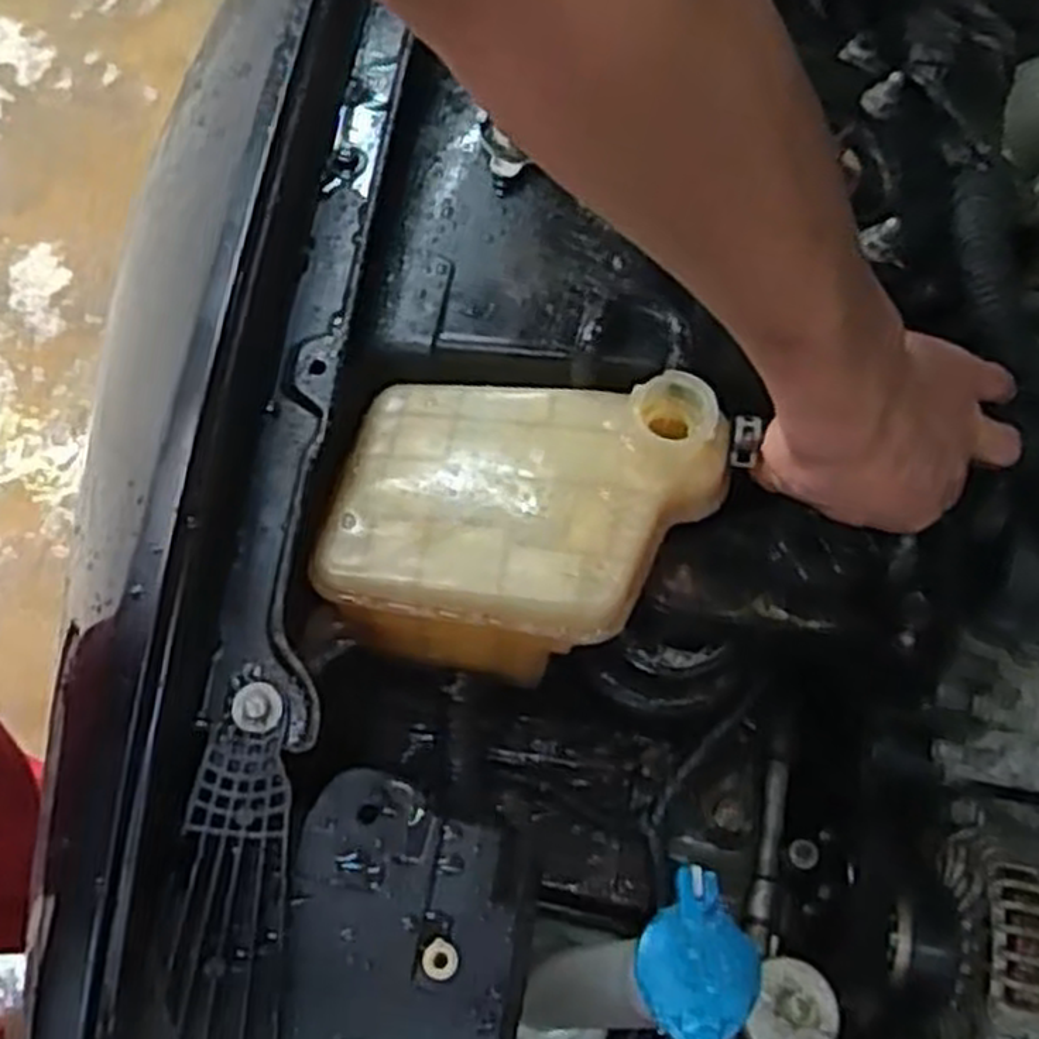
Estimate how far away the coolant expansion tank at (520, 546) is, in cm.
51.6
